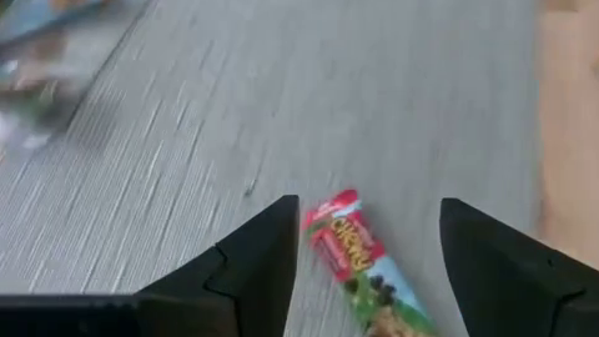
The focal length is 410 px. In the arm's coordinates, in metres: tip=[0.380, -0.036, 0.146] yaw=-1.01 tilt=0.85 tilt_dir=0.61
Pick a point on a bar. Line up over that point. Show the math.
Bar: at (367, 276)
Where the gripper would land: (372, 294)
Offset right in the image ~ -0.002 m
Offset up in the image ~ 0.010 m
Image right, in the arm's axes = (cos(yaw), sin(yaw)) = (cos(-1.01), sin(-1.01)) = (0.532, -0.847)
Image up, in the arm's axes = (-sin(yaw), cos(yaw)) = (0.847, 0.532)
Move = offset right * image right + offset up * image up = -0.002 * (0.532, -0.847) + 0.010 * (0.847, 0.532) = (0.007, 0.007) m
New position = tip + move = (0.380, -0.036) + (0.007, 0.007) = (0.387, -0.029) m
Length of the move = sqrt(0.007**2 + 0.007**2) = 0.010 m
Already lined up (within 0.02 m)? 0.010 < 0.02, so yes
